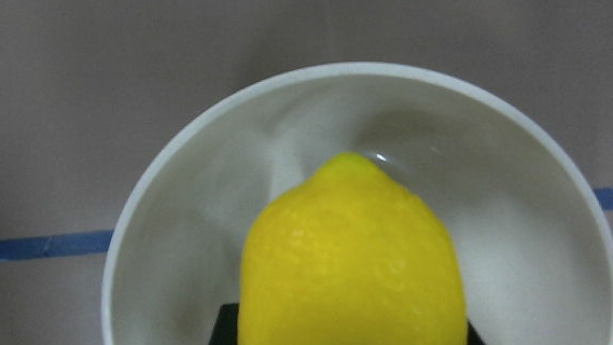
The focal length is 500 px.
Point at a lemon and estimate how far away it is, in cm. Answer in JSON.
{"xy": [352, 308], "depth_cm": 11.0}
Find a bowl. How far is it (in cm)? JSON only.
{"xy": [521, 215], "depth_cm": 18.4}
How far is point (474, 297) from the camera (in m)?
0.21
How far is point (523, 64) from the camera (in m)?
0.20
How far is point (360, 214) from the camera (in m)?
0.12
